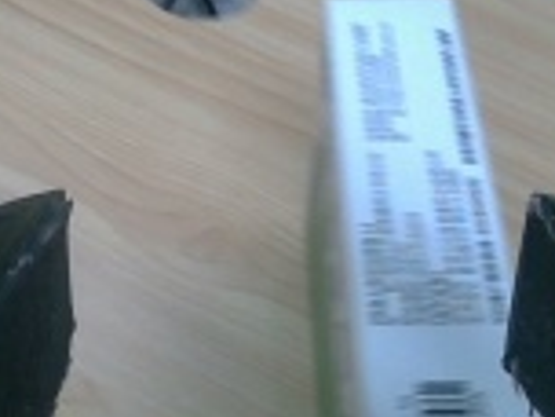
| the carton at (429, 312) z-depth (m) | 0.140 |
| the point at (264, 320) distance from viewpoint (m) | 0.240 |
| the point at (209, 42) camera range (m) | 0.298 |
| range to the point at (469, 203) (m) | 0.153 |
